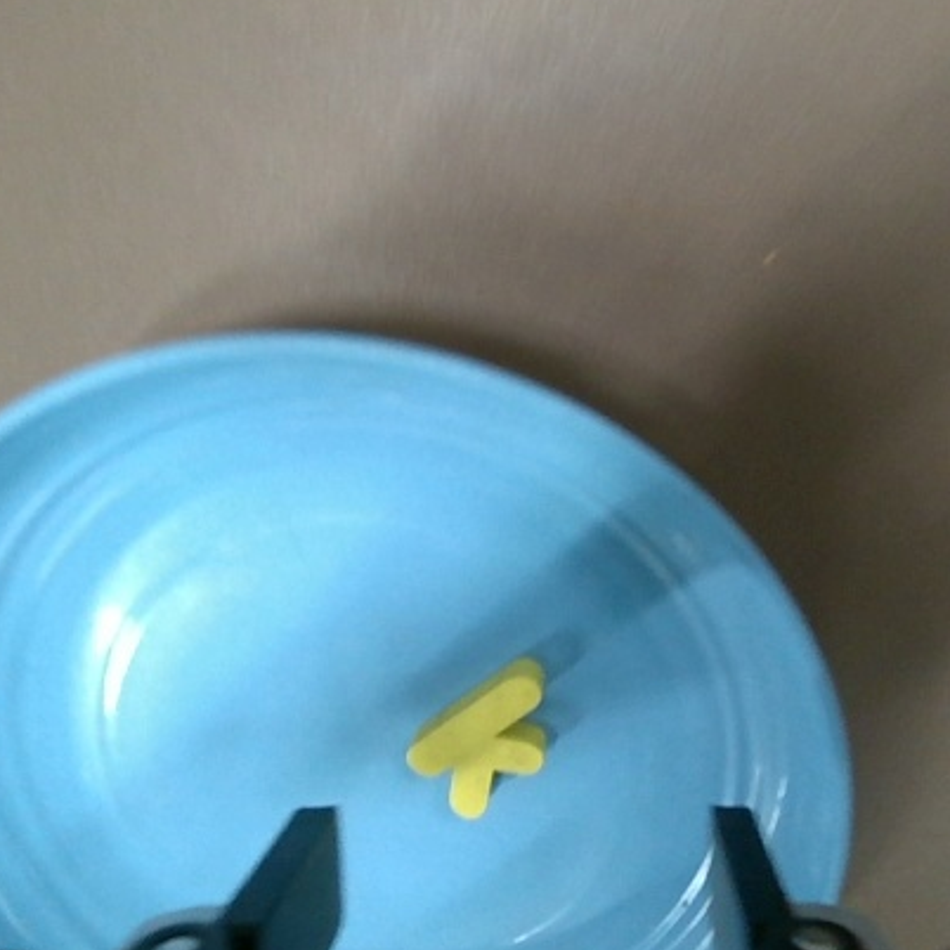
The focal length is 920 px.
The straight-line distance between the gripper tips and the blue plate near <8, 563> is 115 millimetres.
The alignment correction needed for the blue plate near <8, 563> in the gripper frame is 102 millimetres to the left and 49 millimetres up.
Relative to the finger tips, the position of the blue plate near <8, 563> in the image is higher.
